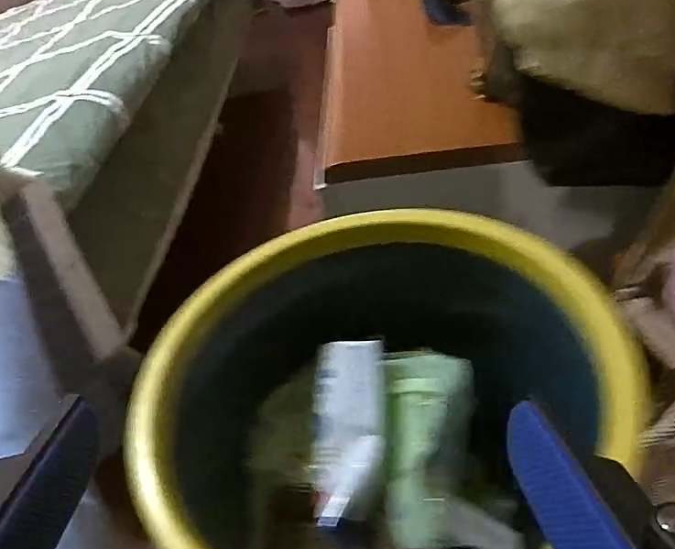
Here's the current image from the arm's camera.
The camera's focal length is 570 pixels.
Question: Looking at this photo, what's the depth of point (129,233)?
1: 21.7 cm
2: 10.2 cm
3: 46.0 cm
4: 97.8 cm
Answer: 4

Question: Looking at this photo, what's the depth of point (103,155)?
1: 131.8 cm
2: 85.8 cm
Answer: 2

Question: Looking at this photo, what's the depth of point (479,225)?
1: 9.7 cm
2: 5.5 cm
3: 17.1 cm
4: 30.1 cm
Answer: 4

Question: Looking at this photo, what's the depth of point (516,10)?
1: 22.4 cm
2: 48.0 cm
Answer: 1

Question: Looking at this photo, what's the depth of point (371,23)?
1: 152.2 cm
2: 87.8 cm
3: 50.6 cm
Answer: 2

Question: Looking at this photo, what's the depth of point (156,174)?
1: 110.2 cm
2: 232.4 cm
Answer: 1

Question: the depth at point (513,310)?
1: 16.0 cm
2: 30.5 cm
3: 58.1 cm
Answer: 2

